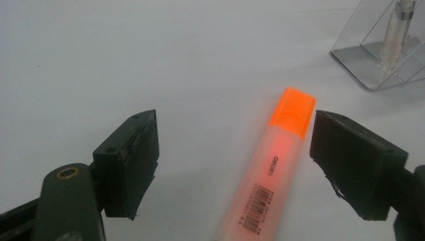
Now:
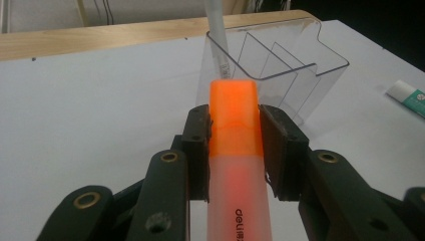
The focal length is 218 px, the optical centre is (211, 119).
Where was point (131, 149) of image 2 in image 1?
[274, 67]
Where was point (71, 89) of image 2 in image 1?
[205, 13]
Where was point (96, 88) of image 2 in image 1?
[228, 15]
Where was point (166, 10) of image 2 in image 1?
out of view
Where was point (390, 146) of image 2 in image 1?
out of view
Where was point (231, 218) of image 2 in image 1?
moved
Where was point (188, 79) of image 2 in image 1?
[314, 17]
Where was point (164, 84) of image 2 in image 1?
[291, 18]
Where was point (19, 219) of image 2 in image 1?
[190, 105]
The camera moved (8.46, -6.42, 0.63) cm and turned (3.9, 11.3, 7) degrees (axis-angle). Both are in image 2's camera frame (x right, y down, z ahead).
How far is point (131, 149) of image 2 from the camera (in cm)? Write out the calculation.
In image 1: (274, 67)
Lens distortion: small
With the camera's turn undone = (274, 67) rotated by (-3.9, -11.3, -7) degrees = (223, 80)
Disparity in x = 223 - 131 = 92 px
Pixels from centre = 223 - 211 = 12 px
Depth = (focal length * move right - pixels from centre * move ahead) / disparity = (218 * 8.46 - 12 * 0.63) / 92 = (1844.28 - 7.56) / 92 = 1836.72 / 92 = 20.0 cm
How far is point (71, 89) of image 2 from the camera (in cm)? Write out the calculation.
In image 1: (205, 13)
Lens distortion: small
With the camera's turn undone = (205, 13) rotated by (-3.9, -11.3, -7) degrees = (150, 32)
Disparity in x = 150 - 71 = 79 px
Pixels from centre = 150 - 211 = -61 px
Depth = (focal length * move right - pixels from centre * move ahead) / disparity = (218 * 8.46 - (-61) * 0.63) / 79 = (1844.28 - (-38.43)) / 79 = 1882.71 / 79 = 23.8 cm
